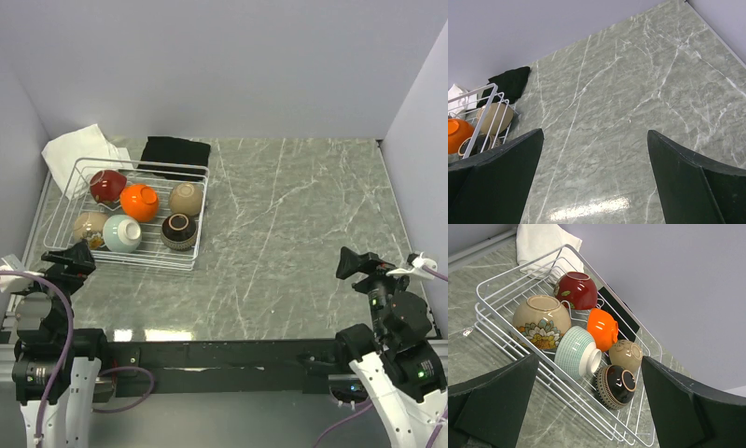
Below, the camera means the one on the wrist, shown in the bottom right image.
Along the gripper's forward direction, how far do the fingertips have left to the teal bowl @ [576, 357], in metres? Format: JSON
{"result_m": 0.096}

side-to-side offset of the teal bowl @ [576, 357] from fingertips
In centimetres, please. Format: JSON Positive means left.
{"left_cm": 3.1}

